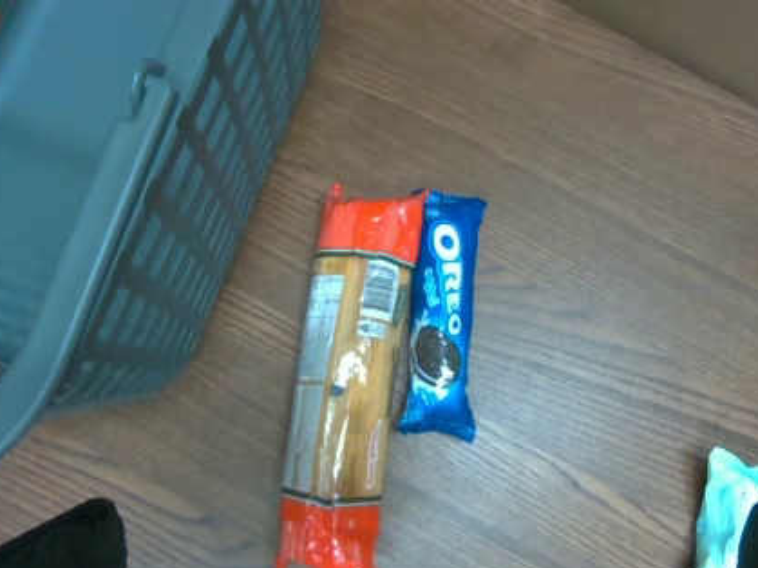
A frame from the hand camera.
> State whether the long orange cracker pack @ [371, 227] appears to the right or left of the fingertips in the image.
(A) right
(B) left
(B)
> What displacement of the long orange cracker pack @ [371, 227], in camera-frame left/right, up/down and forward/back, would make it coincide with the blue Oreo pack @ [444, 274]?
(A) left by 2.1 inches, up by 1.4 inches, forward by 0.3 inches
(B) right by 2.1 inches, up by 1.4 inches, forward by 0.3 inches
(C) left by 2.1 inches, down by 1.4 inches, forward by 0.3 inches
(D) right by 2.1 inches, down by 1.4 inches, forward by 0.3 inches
(D)
